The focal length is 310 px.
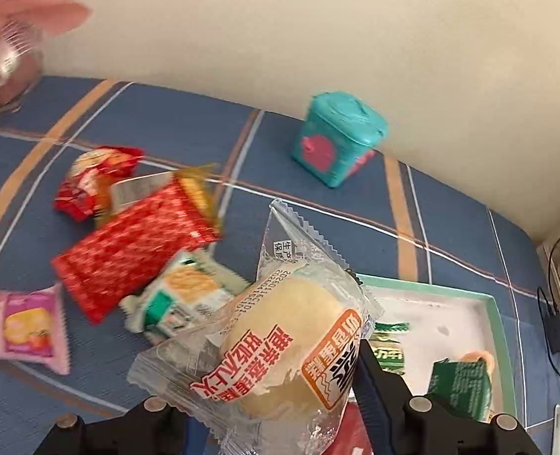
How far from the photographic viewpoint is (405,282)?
0.265m

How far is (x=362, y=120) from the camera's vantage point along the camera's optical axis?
304 mm

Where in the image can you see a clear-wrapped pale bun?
(286, 350)

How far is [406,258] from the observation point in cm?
31.6

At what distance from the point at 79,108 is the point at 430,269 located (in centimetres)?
47.9

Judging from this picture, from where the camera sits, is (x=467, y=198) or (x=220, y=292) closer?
(x=220, y=292)

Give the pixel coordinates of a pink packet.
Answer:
(12, 325)

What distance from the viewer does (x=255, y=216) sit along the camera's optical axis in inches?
11.35

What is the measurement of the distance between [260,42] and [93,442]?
440 mm

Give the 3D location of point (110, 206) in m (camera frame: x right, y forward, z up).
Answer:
(-0.133, 0.215, 0.021)

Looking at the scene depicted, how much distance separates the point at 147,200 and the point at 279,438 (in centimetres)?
18.3

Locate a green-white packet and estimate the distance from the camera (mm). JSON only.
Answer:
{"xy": [181, 300], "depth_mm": 179}

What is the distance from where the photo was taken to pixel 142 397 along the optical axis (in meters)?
0.172

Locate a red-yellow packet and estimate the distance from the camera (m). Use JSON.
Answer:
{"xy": [97, 181], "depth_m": 0.218}

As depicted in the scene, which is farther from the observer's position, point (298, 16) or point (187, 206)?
point (298, 16)

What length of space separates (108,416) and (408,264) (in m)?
0.317

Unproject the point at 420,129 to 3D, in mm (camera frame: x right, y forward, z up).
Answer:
(218, 427, 160)

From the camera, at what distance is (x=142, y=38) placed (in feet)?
1.162

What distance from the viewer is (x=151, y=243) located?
209 mm

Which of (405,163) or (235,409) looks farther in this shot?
(405,163)

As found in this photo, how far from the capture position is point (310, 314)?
91 mm

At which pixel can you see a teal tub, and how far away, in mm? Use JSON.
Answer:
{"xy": [335, 141], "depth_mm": 305}

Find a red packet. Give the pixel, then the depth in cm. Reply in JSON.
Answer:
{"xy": [137, 250], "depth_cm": 20.5}
